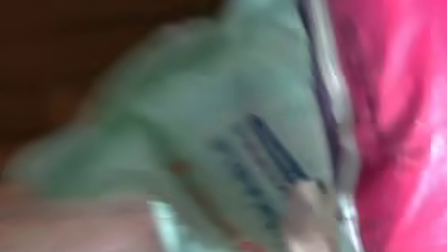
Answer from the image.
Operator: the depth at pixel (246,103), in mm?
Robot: Close to 112 millimeters.
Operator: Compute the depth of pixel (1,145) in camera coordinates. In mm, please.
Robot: Estimated at 125 millimeters.
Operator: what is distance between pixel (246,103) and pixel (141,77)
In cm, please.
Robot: Approximately 3.0 centimeters.
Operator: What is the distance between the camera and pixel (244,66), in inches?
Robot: 4.5 inches or so.
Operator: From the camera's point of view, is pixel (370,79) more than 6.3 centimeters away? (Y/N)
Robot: Y
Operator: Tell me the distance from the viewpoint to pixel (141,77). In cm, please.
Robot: Depth: 12.5 centimeters.
